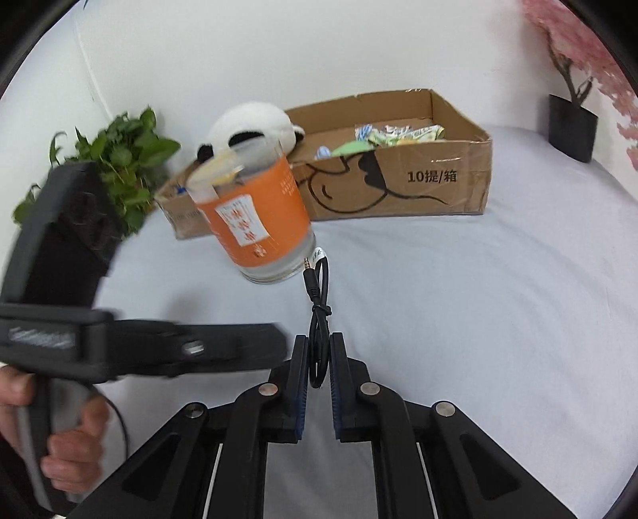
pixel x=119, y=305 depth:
25.9 cm
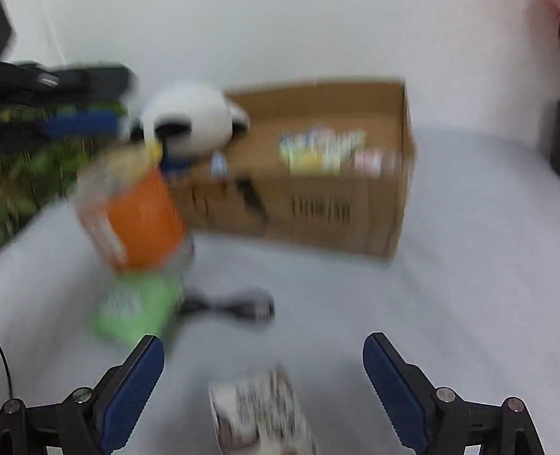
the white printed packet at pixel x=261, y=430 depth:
13.2 cm
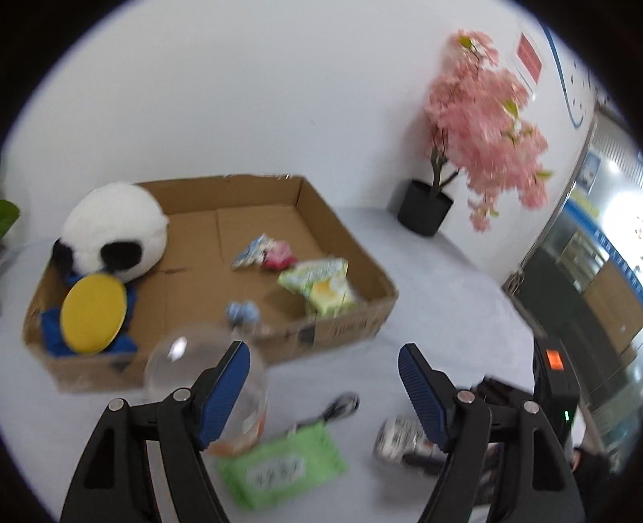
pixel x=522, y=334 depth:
38.2 cm
